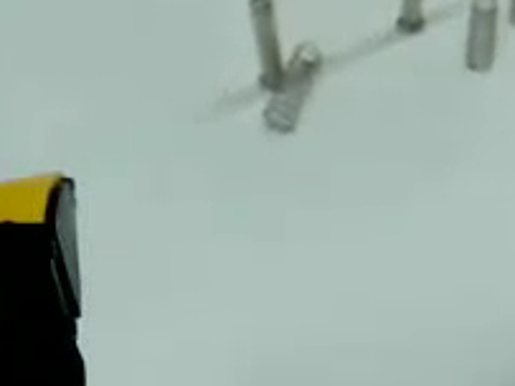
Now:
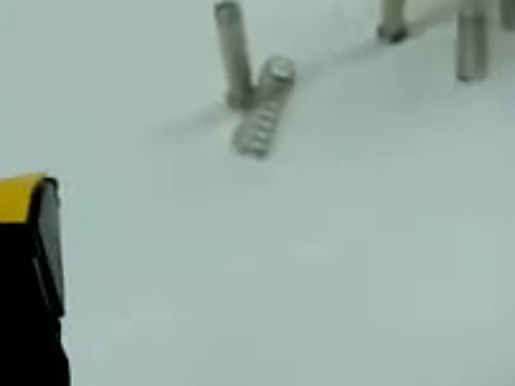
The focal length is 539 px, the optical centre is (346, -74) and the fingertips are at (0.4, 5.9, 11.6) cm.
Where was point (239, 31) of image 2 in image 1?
[272, 20]
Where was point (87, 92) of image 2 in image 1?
[129, 75]
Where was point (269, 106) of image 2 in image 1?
[297, 88]
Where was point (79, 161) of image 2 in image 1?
[115, 141]
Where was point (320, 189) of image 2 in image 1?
[339, 163]
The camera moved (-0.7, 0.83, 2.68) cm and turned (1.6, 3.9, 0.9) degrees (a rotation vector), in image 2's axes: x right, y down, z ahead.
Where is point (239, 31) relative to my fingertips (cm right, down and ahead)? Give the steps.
Match in image 1: (272, 20)
Lens distortion: small
Corrected for the turn = (272, 20) rotated by (-1.6, -3.9, -0.9) degrees = (235, 38)
Shift in y = 38 - 31 = 7 px, too small to triangulate
Depth by eye ≈ 22.4 cm
Right of the camera ≈ -4.6 cm
Down from the camera ≈ 4.5 cm
Offset = (right, down, depth) - fingertips = (-4.6, 4.5, 22.4) - (0.4, 5.9, 11.6) = (-5.0, -1.4, 10.8) cm
Between the fingers? no
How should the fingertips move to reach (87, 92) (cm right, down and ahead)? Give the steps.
Match in image 1: (129, 75)
Lens distortion: too large to triangulate
Depth by eye ≈ 24.9 cm
Right of the camera ≈ -13.5 cm
Down from the camera ≈ 8.7 cm
Offset = (right, down, depth) - fingertips = (-13.5, 8.7, 24.9) - (0.4, 5.9, 11.6) = (-13.9, 2.8, 13.3) cm
Between the fingers? no
